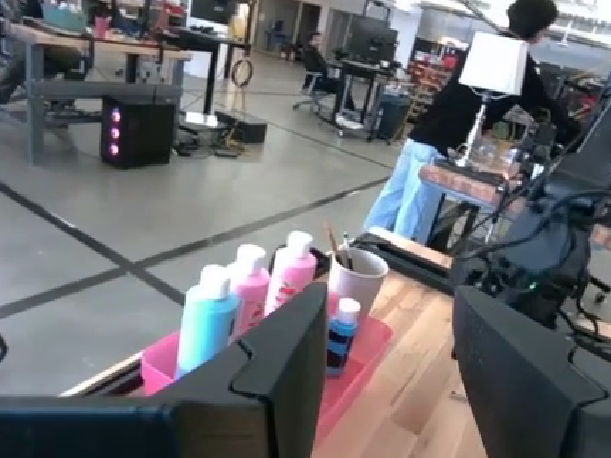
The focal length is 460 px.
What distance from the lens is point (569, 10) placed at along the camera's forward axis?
4.535 metres

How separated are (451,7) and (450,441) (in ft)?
18.374

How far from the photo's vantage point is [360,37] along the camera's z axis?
5406mm

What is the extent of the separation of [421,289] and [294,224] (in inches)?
96.33

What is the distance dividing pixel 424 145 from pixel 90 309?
1.589 meters

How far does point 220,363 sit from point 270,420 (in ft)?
0.048

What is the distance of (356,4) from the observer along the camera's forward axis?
5482mm

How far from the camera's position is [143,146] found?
367.7 centimetres

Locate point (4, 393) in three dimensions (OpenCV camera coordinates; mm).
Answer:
(-929, 512, 1510)

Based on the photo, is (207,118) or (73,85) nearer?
(73,85)

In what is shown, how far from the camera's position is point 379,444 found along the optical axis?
492mm

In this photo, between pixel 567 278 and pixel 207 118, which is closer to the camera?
pixel 567 278

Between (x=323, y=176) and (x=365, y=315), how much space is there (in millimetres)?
3926

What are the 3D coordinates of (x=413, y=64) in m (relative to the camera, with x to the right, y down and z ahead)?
(1.306, -1.985, 5.445)

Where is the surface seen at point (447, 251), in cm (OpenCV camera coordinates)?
(76.9, 12.3, 242.2)

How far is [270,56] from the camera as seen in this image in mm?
5981

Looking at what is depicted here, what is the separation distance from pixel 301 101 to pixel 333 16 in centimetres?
110.8

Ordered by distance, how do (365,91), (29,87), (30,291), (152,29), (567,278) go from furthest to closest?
(365,91)
(152,29)
(29,87)
(30,291)
(567,278)

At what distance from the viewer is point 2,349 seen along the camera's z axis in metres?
1.575

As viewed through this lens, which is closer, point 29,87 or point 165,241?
point 165,241

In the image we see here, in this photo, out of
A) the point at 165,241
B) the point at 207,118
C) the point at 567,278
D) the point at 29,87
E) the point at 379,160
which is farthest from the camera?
the point at 379,160

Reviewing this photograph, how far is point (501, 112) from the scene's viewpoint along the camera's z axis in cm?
189.1

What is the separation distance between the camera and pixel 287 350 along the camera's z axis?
0.072 m
